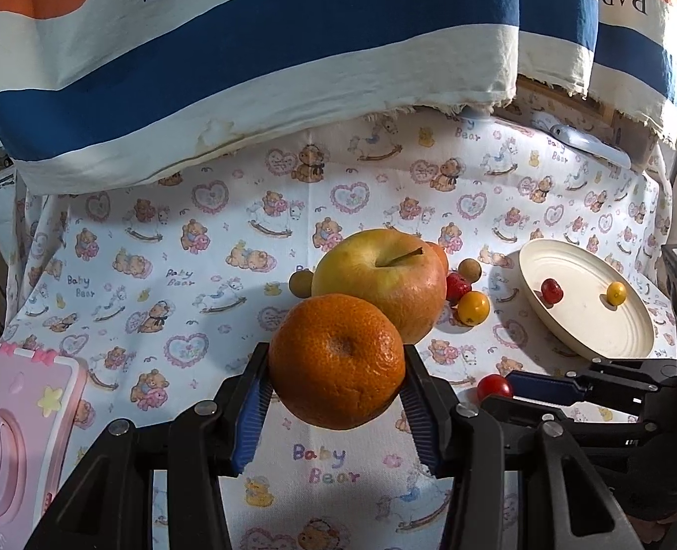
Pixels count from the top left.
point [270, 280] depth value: 27 centimetres
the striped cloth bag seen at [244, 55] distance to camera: 15 centimetres
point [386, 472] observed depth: 14 centimetres
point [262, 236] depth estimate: 28 centimetres
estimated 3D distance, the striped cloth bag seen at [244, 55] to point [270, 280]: 19 centimetres
